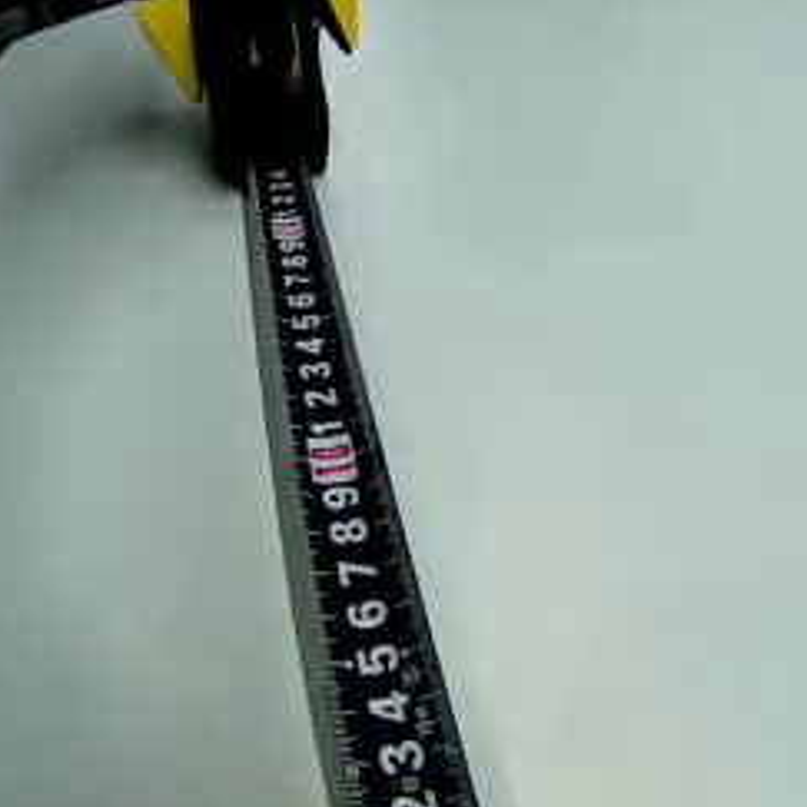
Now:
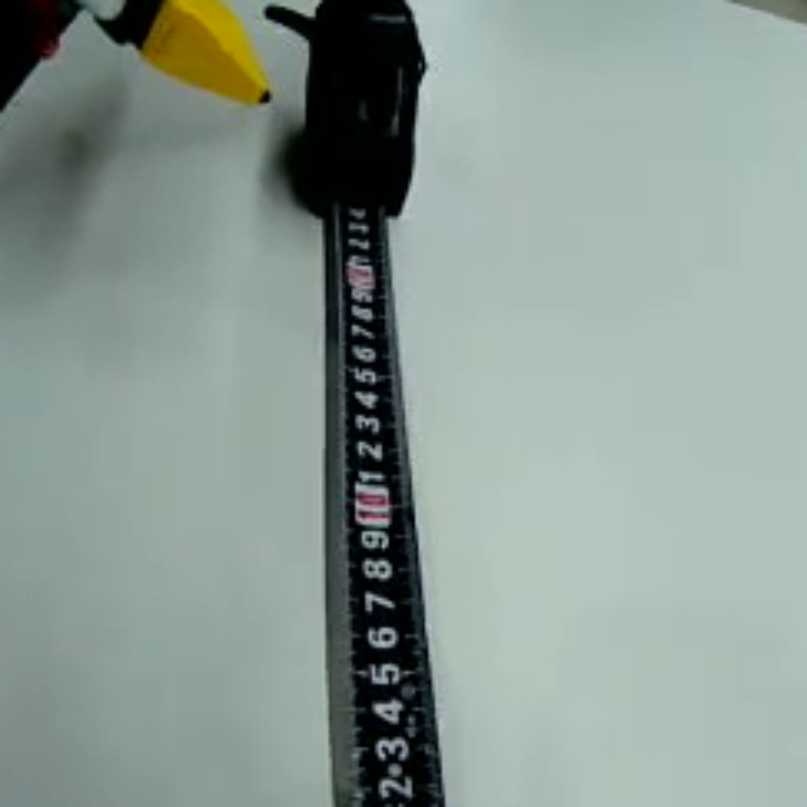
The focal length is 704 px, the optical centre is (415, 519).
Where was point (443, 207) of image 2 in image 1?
[372, 163]
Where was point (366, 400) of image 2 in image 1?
[310, 346]
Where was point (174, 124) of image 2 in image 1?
[83, 146]
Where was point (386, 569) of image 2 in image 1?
[361, 529]
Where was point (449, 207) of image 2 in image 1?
[379, 161]
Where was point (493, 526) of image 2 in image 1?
[484, 468]
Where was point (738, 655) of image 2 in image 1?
out of view
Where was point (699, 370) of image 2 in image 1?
[685, 271]
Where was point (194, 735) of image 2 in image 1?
[154, 777]
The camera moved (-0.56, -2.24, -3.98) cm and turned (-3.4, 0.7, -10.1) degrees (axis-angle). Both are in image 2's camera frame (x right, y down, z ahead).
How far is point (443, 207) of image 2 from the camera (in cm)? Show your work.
Match in image 1: (372, 163)
Lens distortion: too large to triangulate
Estimated depth ≈ 28.8 cm
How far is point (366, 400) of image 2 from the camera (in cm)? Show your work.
Match in image 1: (310, 346)
Lens distortion: small
Corrected for the turn = (310, 346) rotated by (3.4, -0.7, 10.1) degrees = (336, 284)
Parallax in y = 284 - 400 = -116 px
Pixels from centre = 284 - 519 = -235 px
Depth = (focal length · move down - pixels from centre · move ahead) / parallax = (704 · (-2.24) - (-235) · (-3.98)) / (-116) = (-1576.96 - 935.3) / (-116) = -2512.26 / (-116) = 21.7 cm
